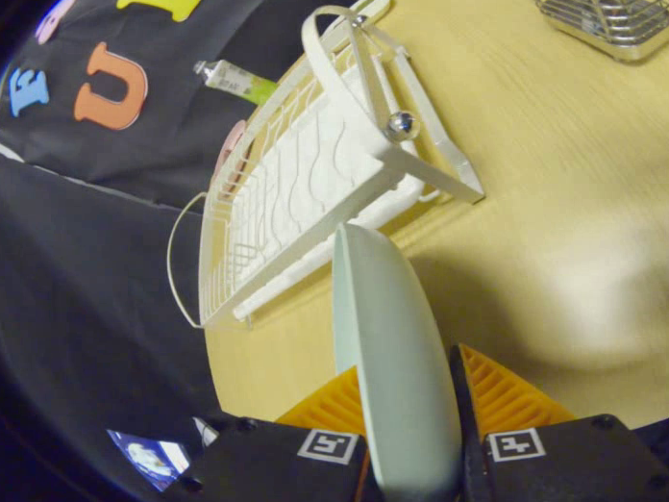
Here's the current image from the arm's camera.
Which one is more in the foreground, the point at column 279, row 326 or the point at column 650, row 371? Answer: the point at column 650, row 371
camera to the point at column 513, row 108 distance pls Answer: 15.8 cm
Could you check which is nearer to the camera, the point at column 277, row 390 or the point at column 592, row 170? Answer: the point at column 592, row 170
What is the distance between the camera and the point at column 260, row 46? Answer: 59.6 cm
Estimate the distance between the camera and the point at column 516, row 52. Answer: 15.8 cm
